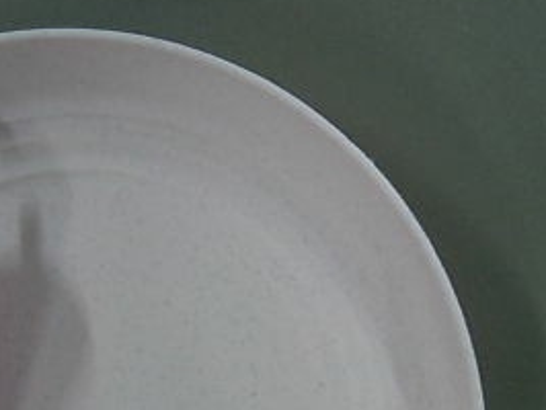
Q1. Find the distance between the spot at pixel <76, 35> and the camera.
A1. 0.264 m

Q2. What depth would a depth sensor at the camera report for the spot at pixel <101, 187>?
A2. 0.277 m

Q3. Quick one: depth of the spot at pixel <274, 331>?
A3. 0.261 m

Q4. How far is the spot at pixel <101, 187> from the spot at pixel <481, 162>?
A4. 0.108 m

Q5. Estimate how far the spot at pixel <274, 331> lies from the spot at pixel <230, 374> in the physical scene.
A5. 0.017 m

